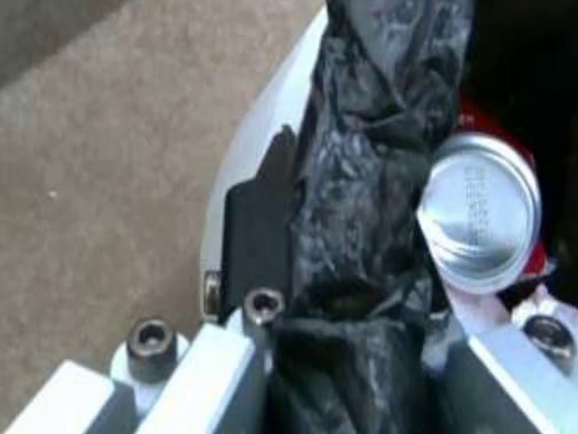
**Under 0.33 metres from the camera, point (34, 24)? (Y/N)**
N

**please estimate depth for point (99, 314)
Answer in m.**
0.438

**Point (145, 301) — depth? Answer in m.**
0.454

**If you measured straight from point (148, 282) to point (145, 301) with a ruler, what would you get? Answer in m.**
0.012

**Under 0.77 metres from the camera, point (148, 282)? (Y/N)**
Y

**Find the depth of point (123, 307). Answer in m.**
0.446

**How far does the camera sit from point (72, 291)? Answer in m.**
0.436

